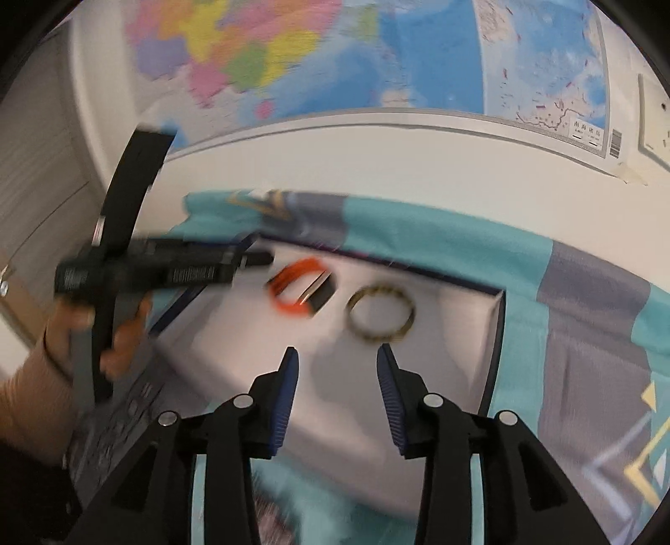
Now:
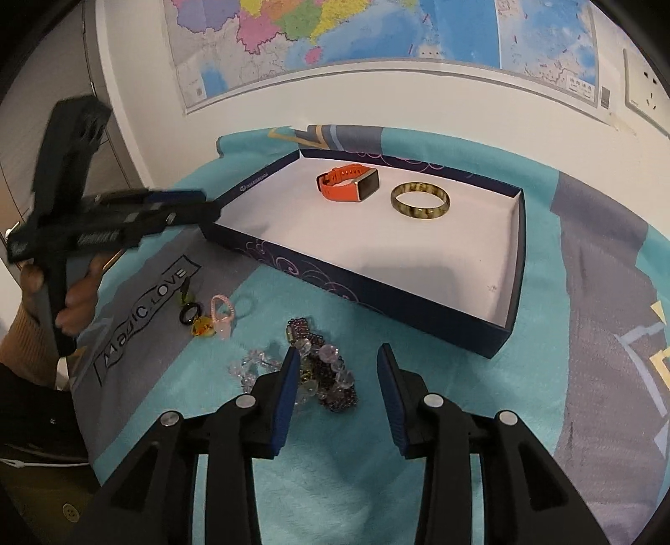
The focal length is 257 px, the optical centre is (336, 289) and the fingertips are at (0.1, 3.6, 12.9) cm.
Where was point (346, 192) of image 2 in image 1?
[297, 303]
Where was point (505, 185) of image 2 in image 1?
[484, 285]
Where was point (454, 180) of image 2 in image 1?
[423, 277]
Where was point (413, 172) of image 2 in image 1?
[375, 270]
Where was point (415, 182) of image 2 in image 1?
[376, 285]
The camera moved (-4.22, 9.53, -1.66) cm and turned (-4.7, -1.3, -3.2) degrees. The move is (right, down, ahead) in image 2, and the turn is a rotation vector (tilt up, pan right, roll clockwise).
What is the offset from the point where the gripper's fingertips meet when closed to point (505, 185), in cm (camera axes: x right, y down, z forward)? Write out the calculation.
In image 1: (484, 285)
Lens distortion: too large to triangulate
Depth ≈ 20.7 cm
Right of the camera ≈ 17.4 cm
Down from the camera ≈ -10.7 cm
Offset = (right, down, depth) - fingertips = (17.4, -10.7, 20.7) - (0.1, 3.6, 12.9) = (17.3, -14.3, 7.8) cm
Between the fingers? no
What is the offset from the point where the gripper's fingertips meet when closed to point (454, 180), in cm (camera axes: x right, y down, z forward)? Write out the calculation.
In image 1: (423, 277)
Lens distortion: too large to triangulate
Depth ≈ 23.9 cm
Right of the camera ≈ 12.8 cm
Down from the camera ≈ -11.9 cm
Offset = (right, down, depth) - fingertips = (12.8, -11.9, 23.9) - (0.1, 3.6, 12.9) = (12.7, -15.5, 11.0) cm
Between the fingers? no
